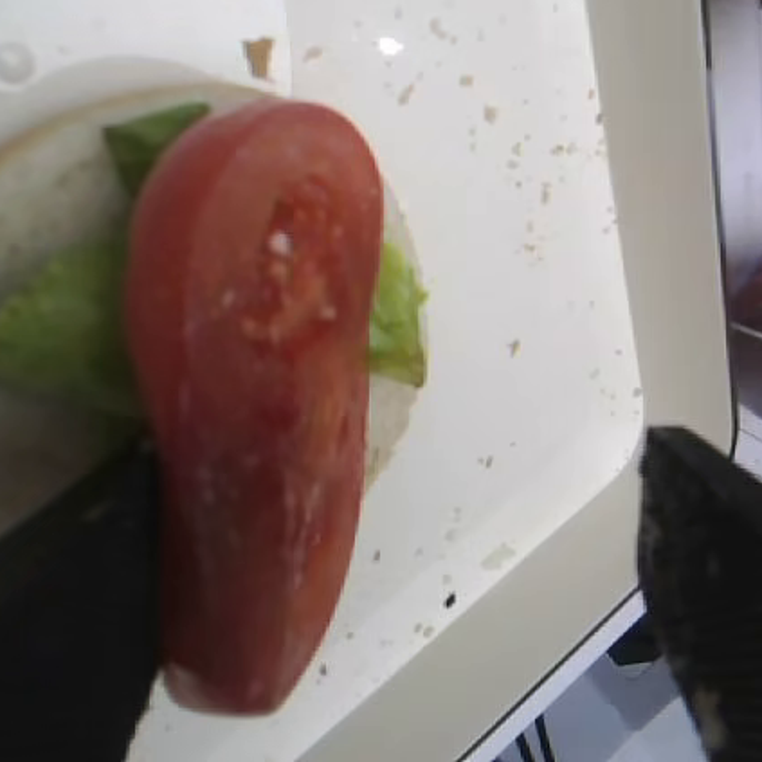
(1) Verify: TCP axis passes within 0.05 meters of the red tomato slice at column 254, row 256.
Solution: yes
